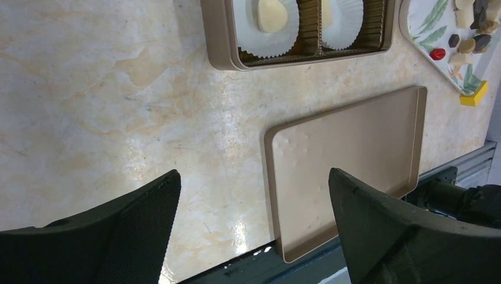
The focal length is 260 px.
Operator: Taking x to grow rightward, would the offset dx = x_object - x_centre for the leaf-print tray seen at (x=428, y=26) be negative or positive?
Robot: Positive.
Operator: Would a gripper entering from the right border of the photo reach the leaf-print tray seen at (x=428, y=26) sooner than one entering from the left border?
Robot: Yes.
